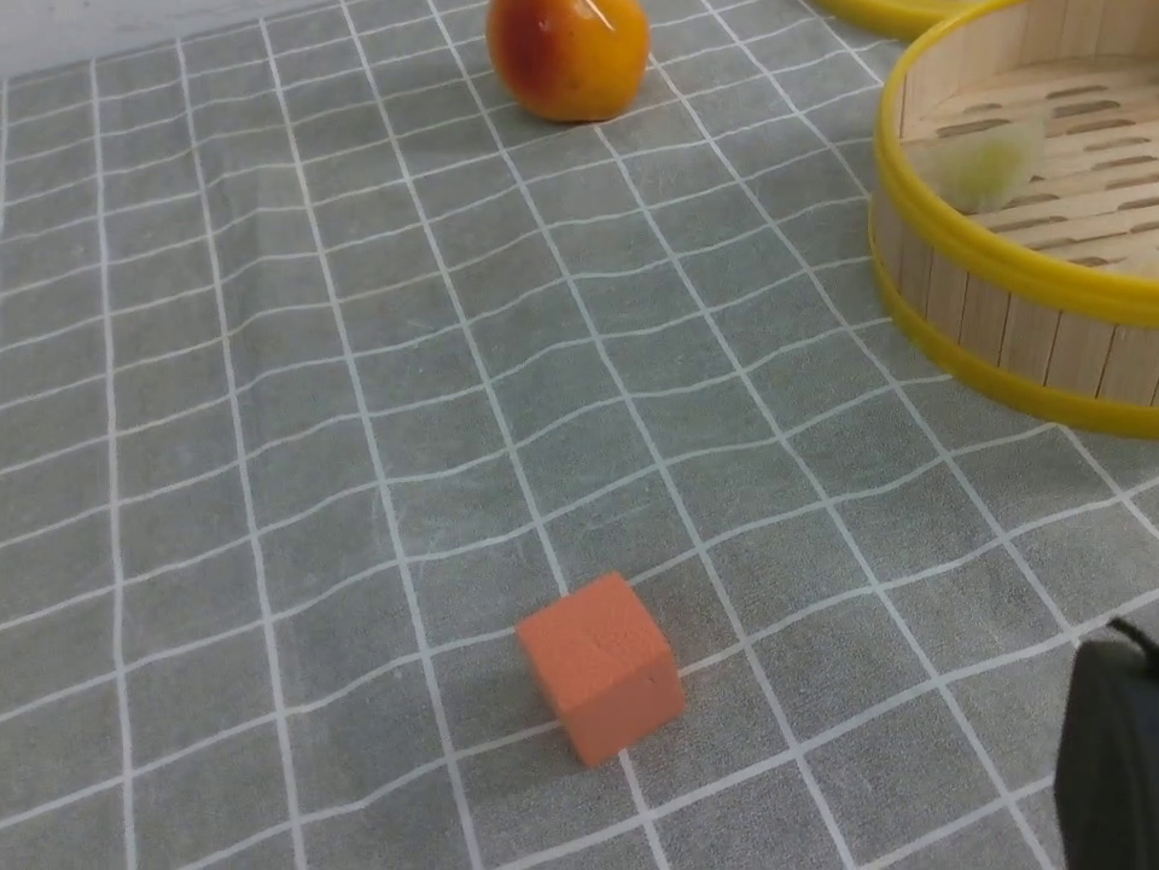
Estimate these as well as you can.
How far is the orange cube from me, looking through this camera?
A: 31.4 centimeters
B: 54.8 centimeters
A
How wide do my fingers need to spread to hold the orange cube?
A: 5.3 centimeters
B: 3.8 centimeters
B
